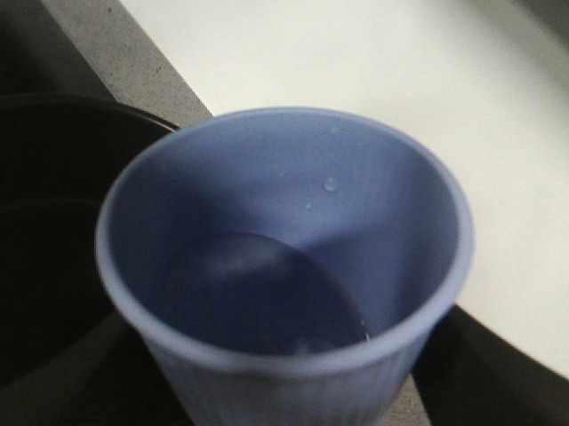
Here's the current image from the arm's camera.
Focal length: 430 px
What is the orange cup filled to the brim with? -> The cup is blue rather than orange, and it isn't filled to the brim; it looks empty apart from a few droplets.
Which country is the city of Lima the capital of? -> Peru
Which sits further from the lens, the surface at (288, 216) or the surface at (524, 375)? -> The surface at (288, 216).
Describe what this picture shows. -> A blue cup with a few droplets inside is seen from above at an angle, with a dark rounded shape to the left, a speckled grey strip behind it and a plain white area to the right.
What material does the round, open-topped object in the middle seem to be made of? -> Plastic, by the look of it
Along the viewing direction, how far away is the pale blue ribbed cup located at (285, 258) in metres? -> 0.145 meters.
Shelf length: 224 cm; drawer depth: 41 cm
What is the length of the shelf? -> The shelf is 224 cm long.
